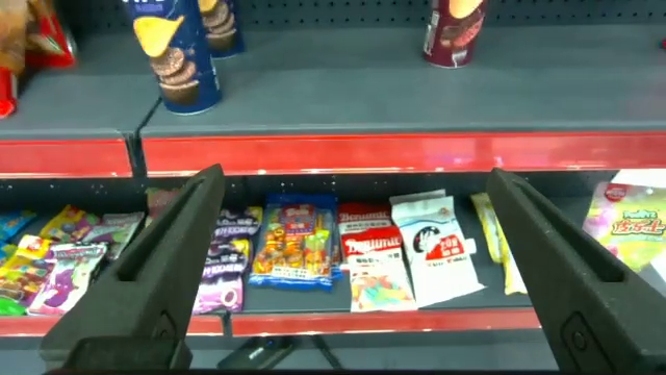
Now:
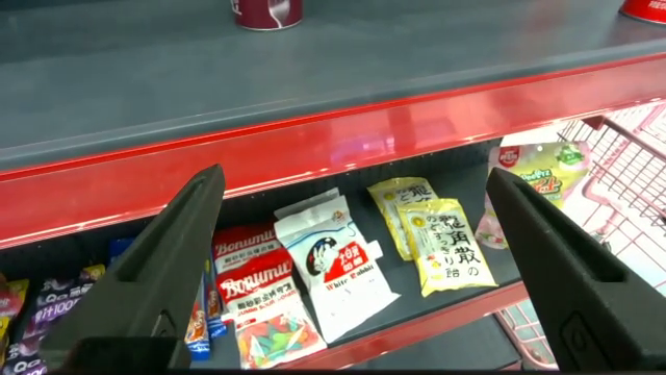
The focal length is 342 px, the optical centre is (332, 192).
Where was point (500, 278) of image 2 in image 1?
hidden
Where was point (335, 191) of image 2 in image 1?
[442, 191]
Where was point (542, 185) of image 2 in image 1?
[644, 225]
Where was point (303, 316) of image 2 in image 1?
[403, 280]
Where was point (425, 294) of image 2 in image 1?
[507, 292]
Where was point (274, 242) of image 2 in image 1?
[387, 221]
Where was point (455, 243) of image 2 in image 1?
hidden
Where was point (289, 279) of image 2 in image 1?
[398, 250]
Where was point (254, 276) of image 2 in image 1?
[371, 241]
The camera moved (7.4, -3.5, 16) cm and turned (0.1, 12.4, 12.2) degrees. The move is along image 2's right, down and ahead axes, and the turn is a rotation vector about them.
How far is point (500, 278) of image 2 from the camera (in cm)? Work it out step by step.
Same point in image 1: hidden, so can't triangulate
Depth by eye: about 60.4 cm
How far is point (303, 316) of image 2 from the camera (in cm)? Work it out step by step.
Same point in image 1: (403, 280)
Lens distortion: small
Without the rotation = (403, 280) rotated by (-0.1, -12.4, -12.2) degrees = (345, 270)
Shift in y = 270 - 316 = -46 px
Pixels from centre = 270 - 192 = 78 px
Depth = (focal length * move down - pixels from centre * move ahead) / shift = (342 * (-3.5) - 78 * 16) / (-46) = (-1197 - 1248) / (-46) = -2445 / (-46) = 53.2 cm
